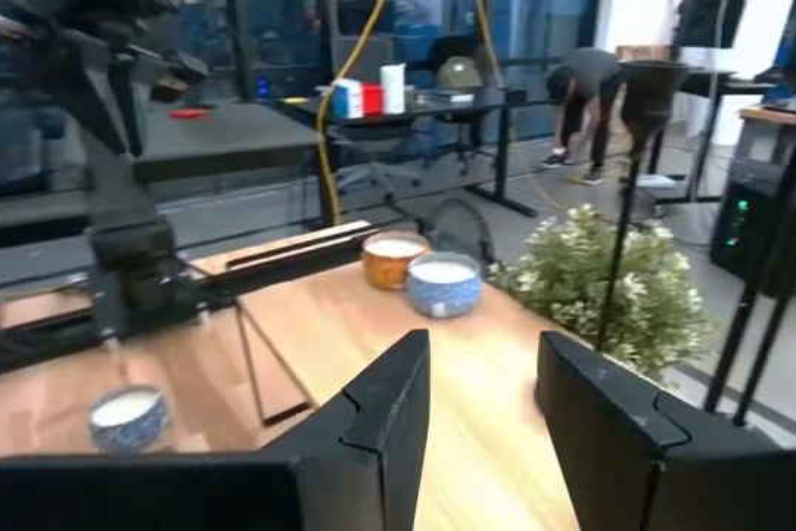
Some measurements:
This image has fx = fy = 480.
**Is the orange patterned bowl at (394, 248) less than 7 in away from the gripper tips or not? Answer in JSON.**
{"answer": false}

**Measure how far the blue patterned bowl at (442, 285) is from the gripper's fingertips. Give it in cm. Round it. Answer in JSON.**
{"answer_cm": 27}

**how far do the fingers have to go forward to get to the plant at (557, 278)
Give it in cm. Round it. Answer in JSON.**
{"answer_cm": 27}

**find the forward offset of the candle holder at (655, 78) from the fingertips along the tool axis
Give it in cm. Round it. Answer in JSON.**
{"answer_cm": 13}

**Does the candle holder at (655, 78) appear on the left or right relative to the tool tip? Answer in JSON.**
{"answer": "right"}

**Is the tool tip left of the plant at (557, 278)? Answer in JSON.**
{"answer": true}

